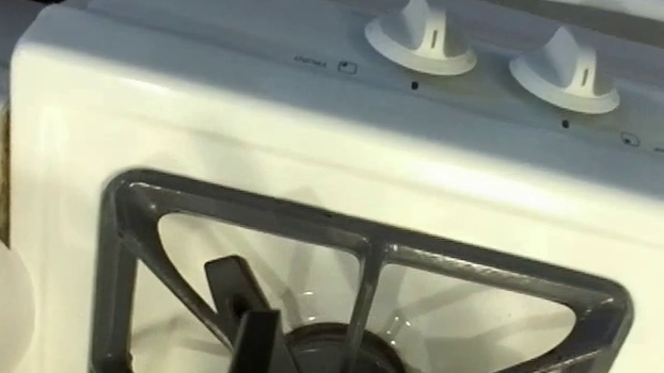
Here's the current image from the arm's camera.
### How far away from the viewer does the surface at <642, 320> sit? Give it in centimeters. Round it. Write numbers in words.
Thirty-eight centimetres

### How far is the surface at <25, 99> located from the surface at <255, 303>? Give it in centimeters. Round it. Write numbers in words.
Fourteen centimetres

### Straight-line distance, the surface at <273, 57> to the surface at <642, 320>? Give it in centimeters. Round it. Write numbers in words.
Twenty-two centimetres

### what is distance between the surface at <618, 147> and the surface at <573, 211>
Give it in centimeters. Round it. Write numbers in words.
Five centimetres

